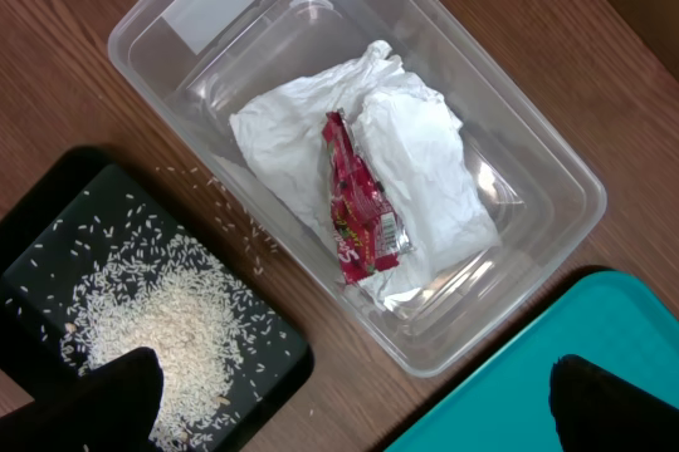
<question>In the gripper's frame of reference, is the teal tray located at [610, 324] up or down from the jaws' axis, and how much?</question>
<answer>In the gripper's frame, the vertical correction needed to align with the teal tray located at [610, 324] is 17.8 cm down.</answer>
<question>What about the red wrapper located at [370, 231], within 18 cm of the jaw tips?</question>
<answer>no</answer>
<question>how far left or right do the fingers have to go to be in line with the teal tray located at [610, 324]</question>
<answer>The sideways correction needed to align the end effector with the teal tray located at [610, 324] is 23.7 cm to the right.</answer>
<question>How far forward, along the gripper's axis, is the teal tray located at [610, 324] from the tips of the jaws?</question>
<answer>Ignoring sideways offset, the teal tray located at [610, 324] is ahead of the fingertips along the gripper's pointing direction by 23.3 cm.</answer>
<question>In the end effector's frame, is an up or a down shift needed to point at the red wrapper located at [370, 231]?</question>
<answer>For pointing at the red wrapper located at [370, 231], the required vertical shift in the gripper frame is down.</answer>
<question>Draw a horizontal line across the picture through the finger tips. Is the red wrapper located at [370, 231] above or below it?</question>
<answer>The red wrapper located at [370, 231] appears above the finger tips in the picture.</answer>
